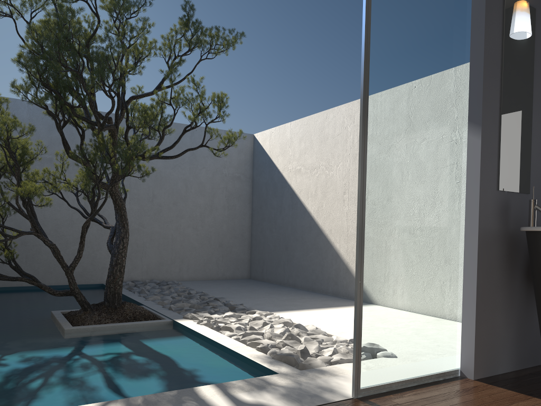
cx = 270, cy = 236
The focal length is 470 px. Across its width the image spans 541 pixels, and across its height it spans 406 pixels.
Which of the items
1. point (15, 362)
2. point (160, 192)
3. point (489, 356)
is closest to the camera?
point (489, 356)

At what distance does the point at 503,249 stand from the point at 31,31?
3846 millimetres

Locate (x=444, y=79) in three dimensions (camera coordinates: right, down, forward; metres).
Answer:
(1.08, -0.99, 2.92)

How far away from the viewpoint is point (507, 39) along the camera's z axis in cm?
304

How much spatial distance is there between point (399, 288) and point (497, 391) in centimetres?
84

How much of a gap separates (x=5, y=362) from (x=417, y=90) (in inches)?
129

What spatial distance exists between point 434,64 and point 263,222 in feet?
19.1

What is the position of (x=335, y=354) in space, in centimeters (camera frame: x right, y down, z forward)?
(47, 86, 339)

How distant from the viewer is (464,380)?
116 inches

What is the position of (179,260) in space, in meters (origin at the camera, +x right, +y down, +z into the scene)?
(-1.60, 0.42, 8.19)

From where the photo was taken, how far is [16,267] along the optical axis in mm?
4458

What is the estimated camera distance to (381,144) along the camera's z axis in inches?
105

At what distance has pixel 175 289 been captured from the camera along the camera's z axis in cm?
676

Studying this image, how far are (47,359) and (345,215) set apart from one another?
4.36 m

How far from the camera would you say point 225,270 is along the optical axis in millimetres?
8656

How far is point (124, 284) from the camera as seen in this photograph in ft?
24.0

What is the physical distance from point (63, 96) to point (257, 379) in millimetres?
2765

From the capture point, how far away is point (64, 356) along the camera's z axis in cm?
343

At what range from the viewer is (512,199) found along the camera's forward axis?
3125mm

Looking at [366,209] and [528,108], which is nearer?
[366,209]

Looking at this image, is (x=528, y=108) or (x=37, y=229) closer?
(x=528, y=108)

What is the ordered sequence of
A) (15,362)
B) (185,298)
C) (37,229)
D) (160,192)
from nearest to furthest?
(15,362)
(37,229)
(185,298)
(160,192)
